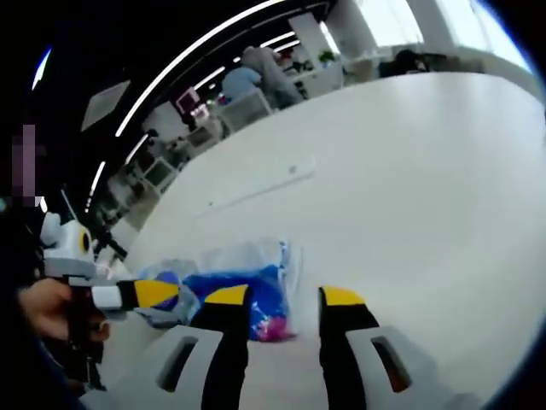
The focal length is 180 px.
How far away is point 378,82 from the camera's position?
54.2cm

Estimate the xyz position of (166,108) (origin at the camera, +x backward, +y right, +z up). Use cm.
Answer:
(-378.4, -325.2, 285.2)

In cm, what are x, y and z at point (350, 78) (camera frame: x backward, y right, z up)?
(-220.8, 111.4, 210.7)

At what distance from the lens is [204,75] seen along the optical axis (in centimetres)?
375.3

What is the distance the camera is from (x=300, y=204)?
251mm

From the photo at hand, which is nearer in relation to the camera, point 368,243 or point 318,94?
point 368,243

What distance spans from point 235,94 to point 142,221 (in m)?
3.593

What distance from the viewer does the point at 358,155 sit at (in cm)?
26.6

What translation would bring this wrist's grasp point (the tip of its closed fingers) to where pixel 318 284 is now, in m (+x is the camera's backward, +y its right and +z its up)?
(-0.031, 0.024, -0.017)

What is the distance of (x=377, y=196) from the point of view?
0.639 feet

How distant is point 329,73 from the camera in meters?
2.144

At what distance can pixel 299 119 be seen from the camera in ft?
1.775

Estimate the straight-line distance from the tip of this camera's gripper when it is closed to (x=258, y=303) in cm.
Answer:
5.6

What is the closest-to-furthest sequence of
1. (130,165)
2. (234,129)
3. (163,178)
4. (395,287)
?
(395,287) → (234,129) → (163,178) → (130,165)

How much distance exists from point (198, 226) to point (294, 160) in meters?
0.241

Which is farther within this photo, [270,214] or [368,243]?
[270,214]

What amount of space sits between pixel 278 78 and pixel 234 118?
3.261 feet

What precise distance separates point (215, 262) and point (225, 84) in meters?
2.306

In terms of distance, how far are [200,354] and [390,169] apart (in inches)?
10.55

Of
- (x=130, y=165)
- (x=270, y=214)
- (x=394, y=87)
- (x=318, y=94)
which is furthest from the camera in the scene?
(x=130, y=165)

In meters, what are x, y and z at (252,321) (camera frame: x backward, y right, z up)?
(-0.146, -0.027, -0.107)

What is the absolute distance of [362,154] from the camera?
0.264 meters

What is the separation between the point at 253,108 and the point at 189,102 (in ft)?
6.520

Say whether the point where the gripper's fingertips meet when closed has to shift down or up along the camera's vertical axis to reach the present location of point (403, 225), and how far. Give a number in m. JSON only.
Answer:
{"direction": "up", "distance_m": 0.038}

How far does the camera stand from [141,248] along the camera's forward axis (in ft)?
1.496

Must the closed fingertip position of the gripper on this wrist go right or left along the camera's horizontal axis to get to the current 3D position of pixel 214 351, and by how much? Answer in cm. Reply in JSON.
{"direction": "left", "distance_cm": 3.5}

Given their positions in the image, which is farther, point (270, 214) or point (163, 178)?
point (163, 178)
